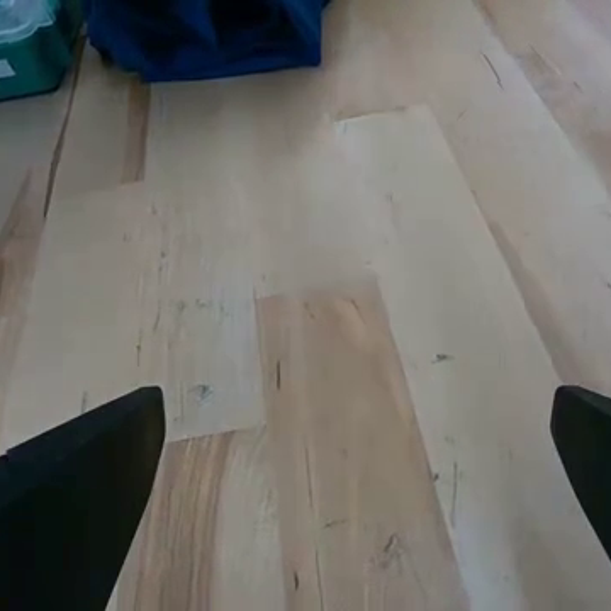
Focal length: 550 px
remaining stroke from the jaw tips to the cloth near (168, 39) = 21.2 cm
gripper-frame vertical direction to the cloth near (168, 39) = up
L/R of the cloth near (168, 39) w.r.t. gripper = left
